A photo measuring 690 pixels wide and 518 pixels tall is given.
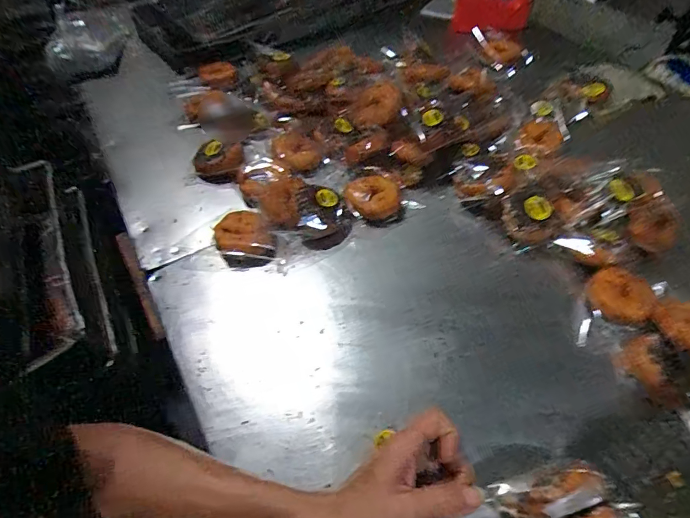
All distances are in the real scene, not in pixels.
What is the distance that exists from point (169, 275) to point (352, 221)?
1.029ft

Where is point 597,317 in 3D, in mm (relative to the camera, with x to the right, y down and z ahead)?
(357, 82, 598)

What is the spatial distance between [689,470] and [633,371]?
11.8 cm

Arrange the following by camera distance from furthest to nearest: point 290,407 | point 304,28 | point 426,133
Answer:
point 304,28 → point 426,133 → point 290,407

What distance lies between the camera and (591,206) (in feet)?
2.21

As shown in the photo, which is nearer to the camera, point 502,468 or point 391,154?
point 502,468

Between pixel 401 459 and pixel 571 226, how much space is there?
51.4 centimetres

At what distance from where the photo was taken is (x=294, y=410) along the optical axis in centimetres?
54.4

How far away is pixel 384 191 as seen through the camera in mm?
751

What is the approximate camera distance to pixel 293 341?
603 mm

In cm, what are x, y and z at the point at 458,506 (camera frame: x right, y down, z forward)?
(8.2, 17.8, 30.4)

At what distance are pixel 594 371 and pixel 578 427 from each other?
3.18 inches

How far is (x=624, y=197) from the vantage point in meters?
0.66

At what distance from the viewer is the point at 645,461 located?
498 mm

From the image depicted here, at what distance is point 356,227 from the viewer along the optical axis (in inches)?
28.27

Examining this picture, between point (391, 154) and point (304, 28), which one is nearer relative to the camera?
point (391, 154)

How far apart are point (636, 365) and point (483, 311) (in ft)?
0.66

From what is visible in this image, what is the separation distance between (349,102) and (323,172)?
0.16 metres

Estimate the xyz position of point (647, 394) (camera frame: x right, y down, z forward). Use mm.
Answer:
(384, 172, 537)

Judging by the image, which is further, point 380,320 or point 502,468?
point 380,320

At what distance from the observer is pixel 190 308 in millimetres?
649

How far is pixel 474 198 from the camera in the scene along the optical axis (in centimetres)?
72.8

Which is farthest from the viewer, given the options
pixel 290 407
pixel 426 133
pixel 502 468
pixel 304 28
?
pixel 304 28
